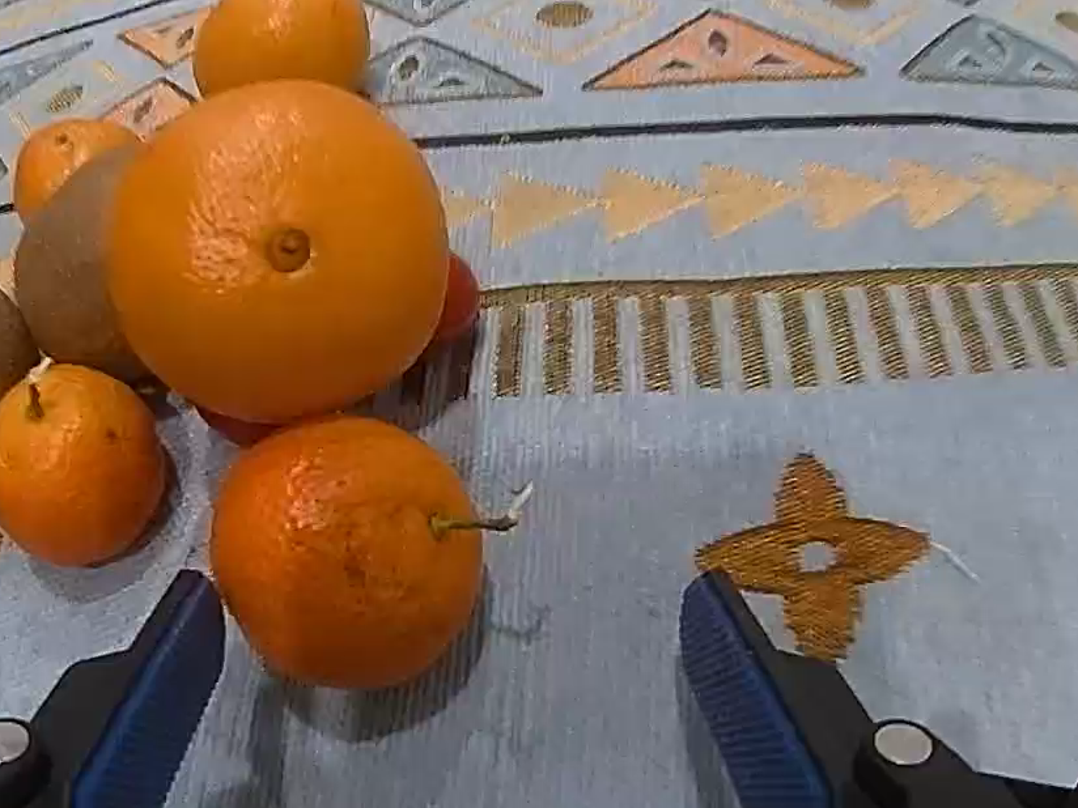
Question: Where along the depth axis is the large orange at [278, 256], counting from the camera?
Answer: 4.5 inches.

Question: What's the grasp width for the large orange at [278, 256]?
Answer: 2.2 inches.

